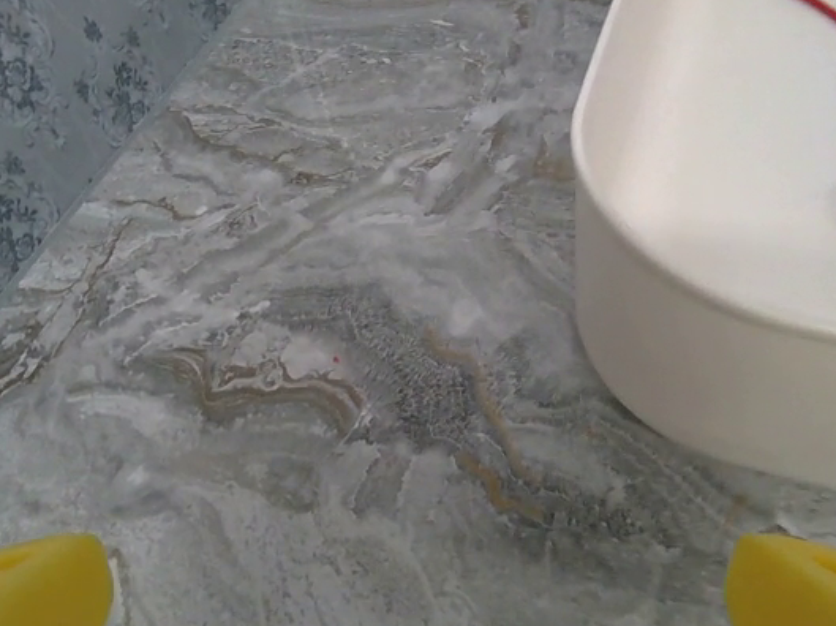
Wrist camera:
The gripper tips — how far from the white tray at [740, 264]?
15.8 centimeters.

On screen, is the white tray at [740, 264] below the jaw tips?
No.

